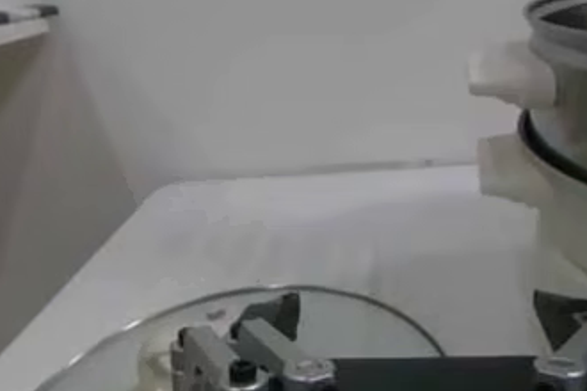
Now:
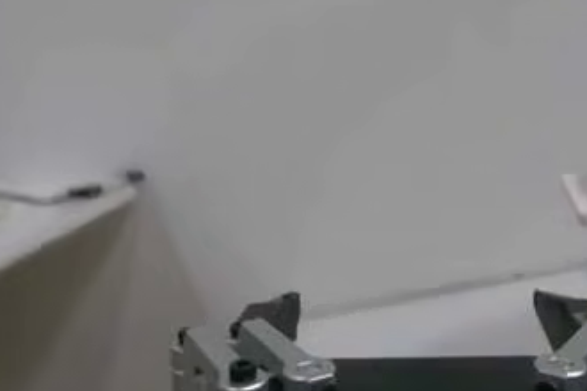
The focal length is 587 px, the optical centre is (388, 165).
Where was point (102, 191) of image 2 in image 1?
[9, 18]
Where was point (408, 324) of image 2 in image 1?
[313, 192]
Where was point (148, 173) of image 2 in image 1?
[61, 10]
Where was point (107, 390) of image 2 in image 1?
[6, 225]
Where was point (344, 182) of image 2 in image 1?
[268, 46]
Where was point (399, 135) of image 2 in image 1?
[329, 7]
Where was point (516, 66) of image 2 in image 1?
out of view
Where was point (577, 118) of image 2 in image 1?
[505, 16]
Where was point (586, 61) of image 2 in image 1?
out of view
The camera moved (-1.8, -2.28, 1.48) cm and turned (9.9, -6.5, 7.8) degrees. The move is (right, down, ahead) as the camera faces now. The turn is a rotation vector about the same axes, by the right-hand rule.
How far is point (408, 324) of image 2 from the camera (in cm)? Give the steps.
Same point in image 1: (313, 192)
Lens distortion: small
With the camera's turn undone = (313, 192) rotated by (-9.9, 6.5, -7.8) degrees = (390, 300)
Parallax in y = 300 - 324 = -24 px
Pixels from centre = 300 - 165 = 135 px
Depth = (focal length × move down - pixels from centre × move ahead) / parallax = (587 × (-2.28) - 135 × 1.48) / (-24) = (-1338.36 - 199.8) / (-24) = -1538.16 / (-24) = 64.1 cm
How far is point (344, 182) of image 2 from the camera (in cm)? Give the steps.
Same point in image 1: (268, 46)
Lens distortion: small
With the camera's turn undone = (268, 46) rotated by (-9.9, 6.5, -7.8) degrees = (330, 162)
Parallax in y = 162 - 182 = -20 px
Pixels from centre = 162 - 165 = -3 px
Depth = (focal length × move down - pixels from centre × move ahead) / parallax = (587 × (-2.28) - (-3) × 1.48) / (-20) = (-1338.36 - (-4.44)) / (-20) = -1333.92 / (-20) = 66.7 cm
